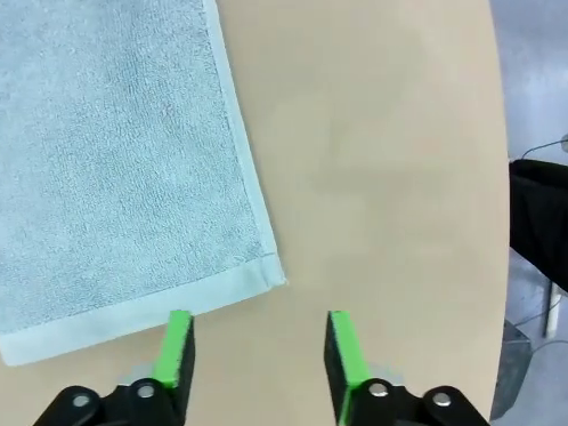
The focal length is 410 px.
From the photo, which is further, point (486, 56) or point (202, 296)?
point (486, 56)

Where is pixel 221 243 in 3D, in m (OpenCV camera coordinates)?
(-0.034, 0.017, 0.224)

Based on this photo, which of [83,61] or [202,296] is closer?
[83,61]

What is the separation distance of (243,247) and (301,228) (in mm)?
35

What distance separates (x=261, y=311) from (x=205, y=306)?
0.033 metres

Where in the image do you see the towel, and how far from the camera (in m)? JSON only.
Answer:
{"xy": [88, 130], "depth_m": 0.195}

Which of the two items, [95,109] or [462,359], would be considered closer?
[95,109]

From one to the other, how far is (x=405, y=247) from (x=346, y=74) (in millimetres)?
113

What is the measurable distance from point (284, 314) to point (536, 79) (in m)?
1.598

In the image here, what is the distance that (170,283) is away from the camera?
219mm

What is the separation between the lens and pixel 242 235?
0.742 ft

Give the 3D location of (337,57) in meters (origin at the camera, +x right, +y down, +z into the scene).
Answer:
(0.031, -0.089, 0.226)

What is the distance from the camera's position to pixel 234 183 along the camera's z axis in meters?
0.220

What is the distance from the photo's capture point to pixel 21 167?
187 millimetres

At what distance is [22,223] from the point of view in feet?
0.629

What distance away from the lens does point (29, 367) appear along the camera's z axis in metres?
0.204

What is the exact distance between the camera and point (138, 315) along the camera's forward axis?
217 mm

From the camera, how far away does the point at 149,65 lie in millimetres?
199
